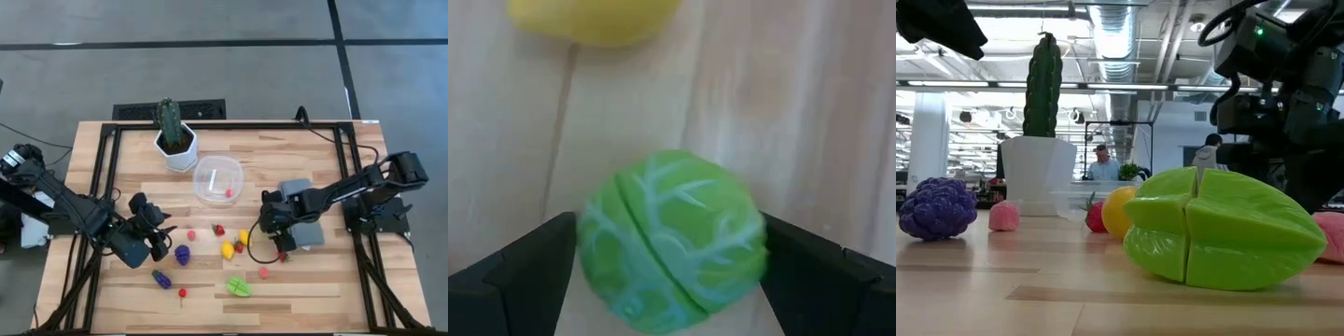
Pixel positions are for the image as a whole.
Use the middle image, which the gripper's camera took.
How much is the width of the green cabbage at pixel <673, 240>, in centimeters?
About 4.9 cm.
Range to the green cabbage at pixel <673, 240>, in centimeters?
7.2 cm from the camera.
